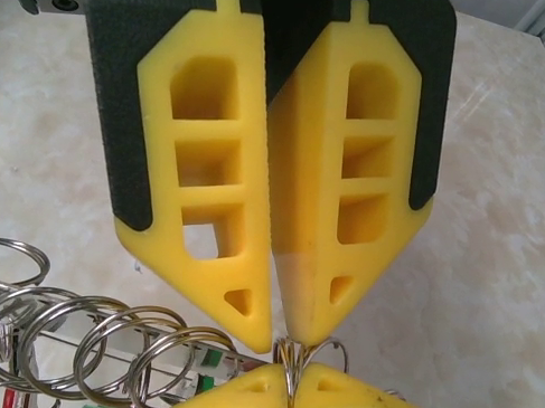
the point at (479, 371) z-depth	0.320 m
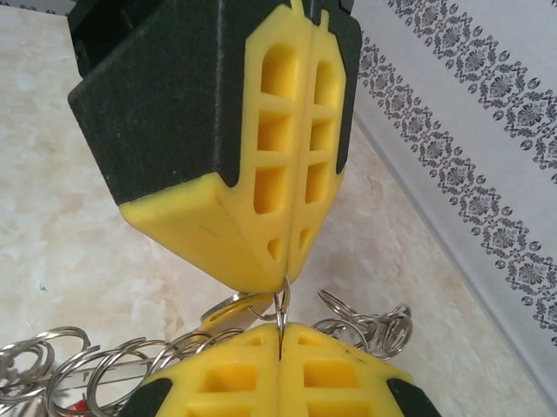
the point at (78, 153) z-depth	0.384 m
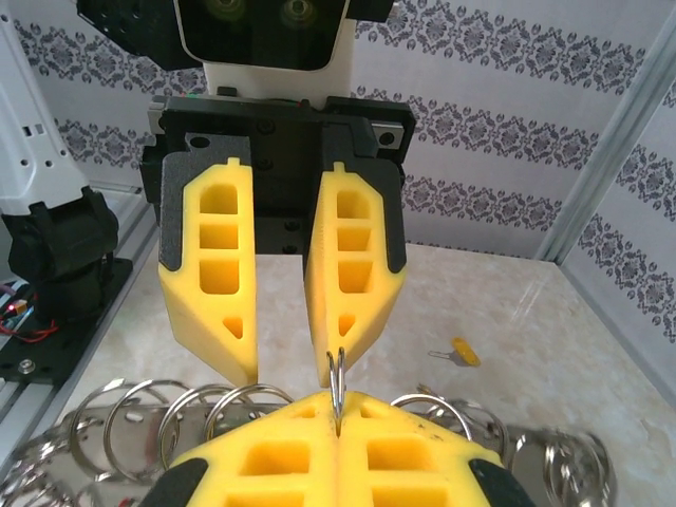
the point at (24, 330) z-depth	0.432 m
